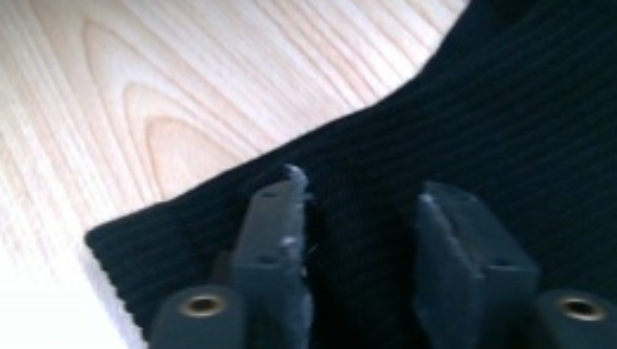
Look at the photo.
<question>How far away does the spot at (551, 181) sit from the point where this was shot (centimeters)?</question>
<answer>10.7 cm</answer>
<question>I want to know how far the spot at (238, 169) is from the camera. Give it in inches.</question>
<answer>4.7 in</answer>
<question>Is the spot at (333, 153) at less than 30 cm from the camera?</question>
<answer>Yes</answer>
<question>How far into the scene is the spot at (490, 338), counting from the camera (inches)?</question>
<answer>2.8 in</answer>
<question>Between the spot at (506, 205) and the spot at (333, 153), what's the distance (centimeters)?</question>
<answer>3.8 cm</answer>
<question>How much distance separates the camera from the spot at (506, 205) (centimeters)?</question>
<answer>10.4 cm</answer>
